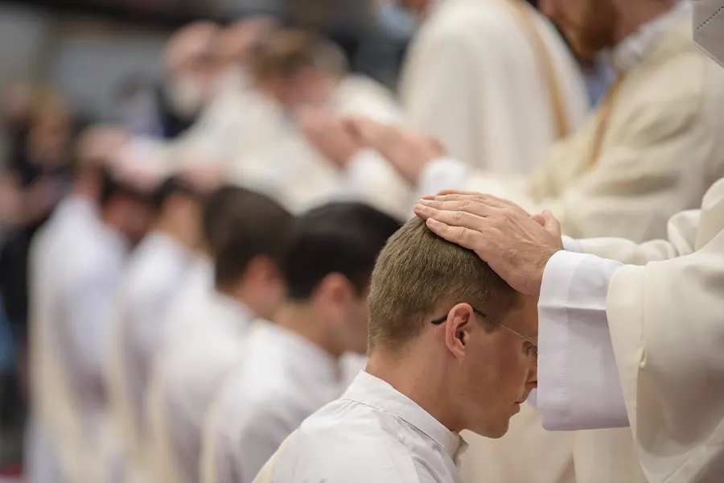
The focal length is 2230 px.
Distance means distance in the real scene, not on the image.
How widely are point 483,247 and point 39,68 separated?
66.3 feet

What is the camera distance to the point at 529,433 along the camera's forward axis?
541cm

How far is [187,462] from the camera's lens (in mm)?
8195

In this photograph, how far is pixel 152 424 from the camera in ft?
30.5

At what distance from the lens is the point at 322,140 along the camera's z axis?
8.47 metres

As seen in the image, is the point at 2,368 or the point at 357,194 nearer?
the point at 357,194

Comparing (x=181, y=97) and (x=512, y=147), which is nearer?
(x=512, y=147)

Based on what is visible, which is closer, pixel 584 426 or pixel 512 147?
pixel 584 426

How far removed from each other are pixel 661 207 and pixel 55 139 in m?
13.8

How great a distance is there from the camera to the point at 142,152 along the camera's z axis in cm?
1459

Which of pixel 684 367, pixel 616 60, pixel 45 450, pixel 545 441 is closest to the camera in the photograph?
pixel 684 367

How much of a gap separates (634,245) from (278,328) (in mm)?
1804

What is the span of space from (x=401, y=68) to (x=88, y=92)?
7.51 metres

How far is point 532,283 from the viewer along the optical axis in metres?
4.47

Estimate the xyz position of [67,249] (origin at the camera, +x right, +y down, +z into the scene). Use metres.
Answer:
(-1.83, 0.05, 13.79)

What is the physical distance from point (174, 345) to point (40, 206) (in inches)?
405

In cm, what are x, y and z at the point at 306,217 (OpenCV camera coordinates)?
(-17, -7, 682)

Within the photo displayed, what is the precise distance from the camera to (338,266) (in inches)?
259

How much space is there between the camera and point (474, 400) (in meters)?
4.48

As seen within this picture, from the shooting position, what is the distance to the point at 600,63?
43.3 ft

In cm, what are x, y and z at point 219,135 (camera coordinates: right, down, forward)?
(-90, -66, 1398)

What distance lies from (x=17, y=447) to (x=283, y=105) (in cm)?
568

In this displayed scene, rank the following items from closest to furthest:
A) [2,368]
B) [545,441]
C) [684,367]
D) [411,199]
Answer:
1. [684,367]
2. [545,441]
3. [411,199]
4. [2,368]
